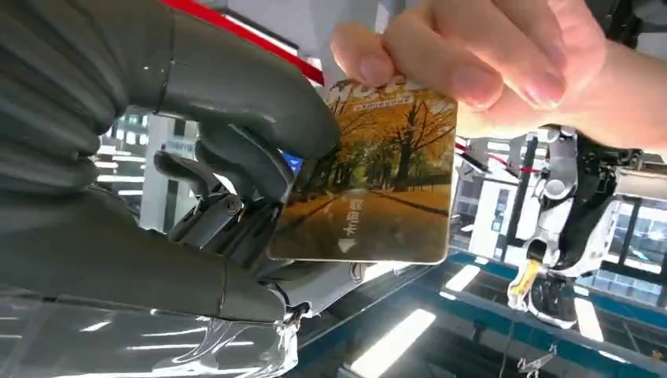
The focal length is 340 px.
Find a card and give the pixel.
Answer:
(370, 190)

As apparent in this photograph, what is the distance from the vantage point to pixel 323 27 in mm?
1186

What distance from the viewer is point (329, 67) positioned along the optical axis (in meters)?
1.185

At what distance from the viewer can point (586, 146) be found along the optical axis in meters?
1.435

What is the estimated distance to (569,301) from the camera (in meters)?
1.594

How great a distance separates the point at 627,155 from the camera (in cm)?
139.8
